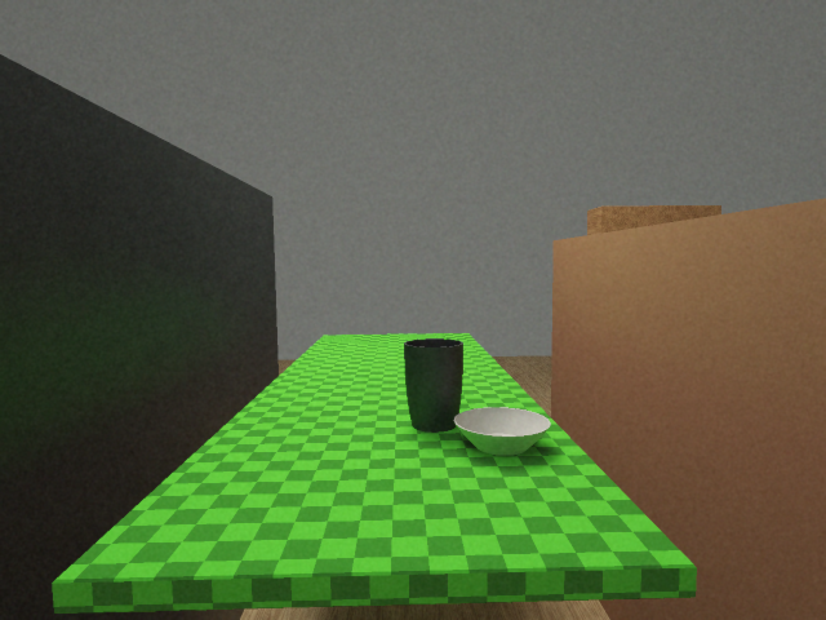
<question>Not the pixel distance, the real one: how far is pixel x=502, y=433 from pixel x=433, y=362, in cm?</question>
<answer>approximately 15 cm</answer>
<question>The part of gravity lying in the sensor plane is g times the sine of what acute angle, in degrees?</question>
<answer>approximately 85 degrees</answer>
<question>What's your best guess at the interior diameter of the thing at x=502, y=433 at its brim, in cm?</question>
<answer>approximately 13 cm</answer>
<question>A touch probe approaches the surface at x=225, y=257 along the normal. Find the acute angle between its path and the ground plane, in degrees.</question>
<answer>approximately 0 degrees</answer>
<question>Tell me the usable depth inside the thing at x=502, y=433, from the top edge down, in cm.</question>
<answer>approximately 3 cm</answer>
